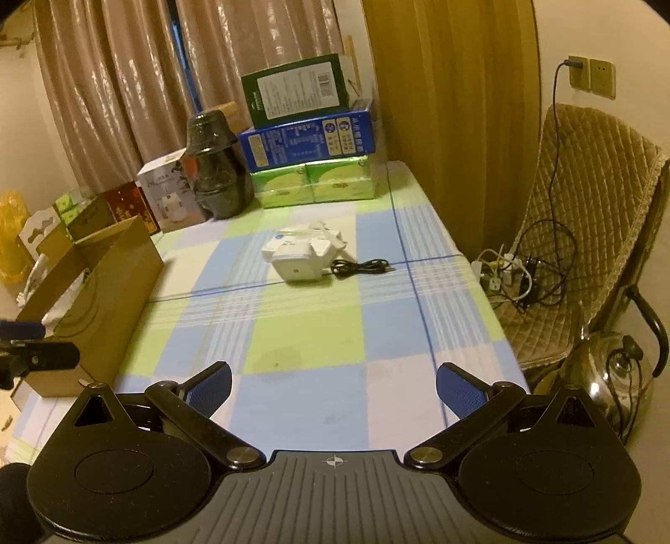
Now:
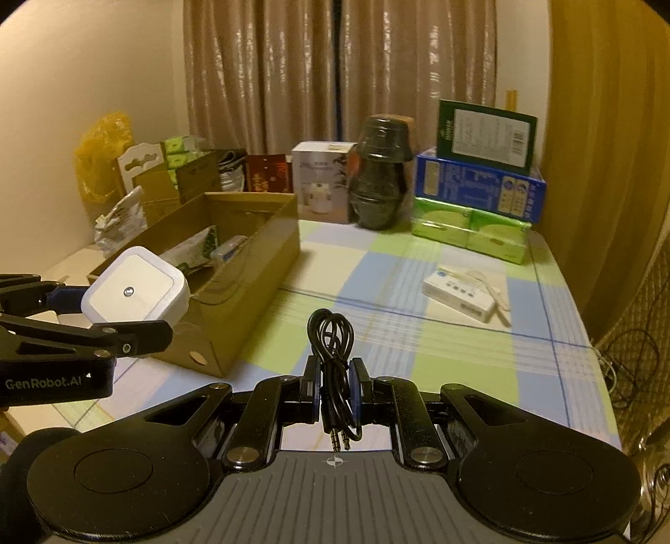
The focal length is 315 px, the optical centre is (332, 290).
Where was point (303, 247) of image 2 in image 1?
[165, 258]
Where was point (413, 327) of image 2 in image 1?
[256, 295]
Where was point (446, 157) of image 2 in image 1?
[263, 126]
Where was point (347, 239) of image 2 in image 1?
[203, 236]
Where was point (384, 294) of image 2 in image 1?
[231, 275]
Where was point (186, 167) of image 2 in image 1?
[78, 220]
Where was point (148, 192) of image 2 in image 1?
[51, 256]
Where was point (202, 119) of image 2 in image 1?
[85, 168]
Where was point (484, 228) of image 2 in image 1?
[323, 177]
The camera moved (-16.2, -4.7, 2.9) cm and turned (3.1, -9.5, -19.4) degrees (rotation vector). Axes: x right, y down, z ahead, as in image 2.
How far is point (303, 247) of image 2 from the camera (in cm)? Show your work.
Same point in image 1: (165, 258)
Lens distortion: too large to triangulate
Depth ≈ 66.2 cm
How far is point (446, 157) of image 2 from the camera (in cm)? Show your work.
Same point in image 1: (263, 126)
Lens distortion: too large to triangulate
Depth ≈ 57.2 cm
